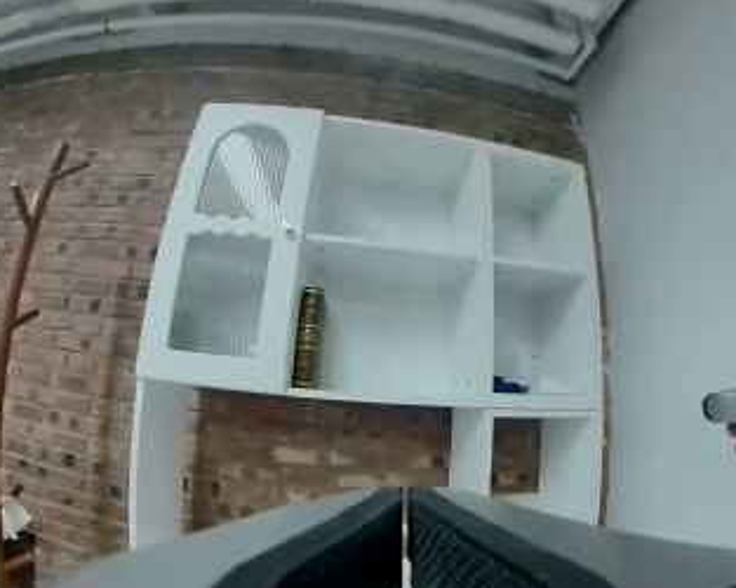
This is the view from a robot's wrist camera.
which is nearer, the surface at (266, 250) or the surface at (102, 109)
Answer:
surface at (266, 250)
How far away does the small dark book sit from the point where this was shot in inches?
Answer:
30.2
